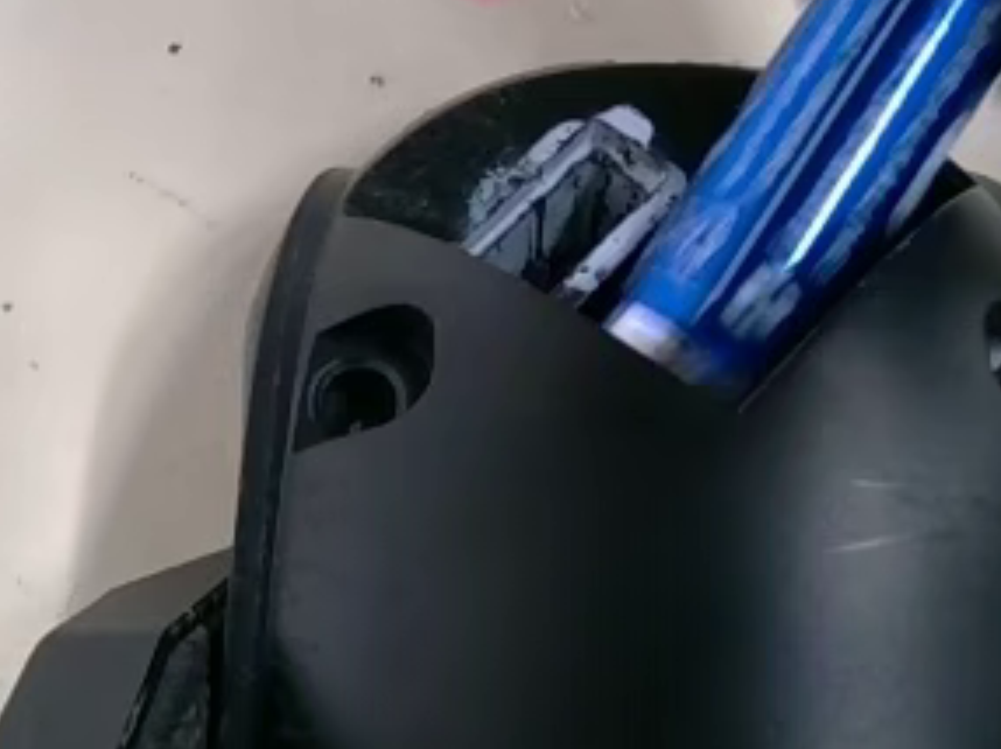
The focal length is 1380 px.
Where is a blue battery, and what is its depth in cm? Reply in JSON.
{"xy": [834, 152], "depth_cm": 8.6}
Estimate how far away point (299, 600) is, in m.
0.077
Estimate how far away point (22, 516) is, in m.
0.107
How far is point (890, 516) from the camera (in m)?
0.080
